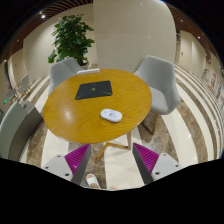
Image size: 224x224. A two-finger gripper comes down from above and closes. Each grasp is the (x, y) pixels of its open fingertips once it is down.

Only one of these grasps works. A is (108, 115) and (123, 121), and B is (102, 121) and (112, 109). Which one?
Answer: B

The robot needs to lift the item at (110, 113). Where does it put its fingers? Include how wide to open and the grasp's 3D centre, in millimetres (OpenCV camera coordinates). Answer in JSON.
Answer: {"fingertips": [[98, 117], [112, 109]], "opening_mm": 90, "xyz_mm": [-33, 9, 443]}

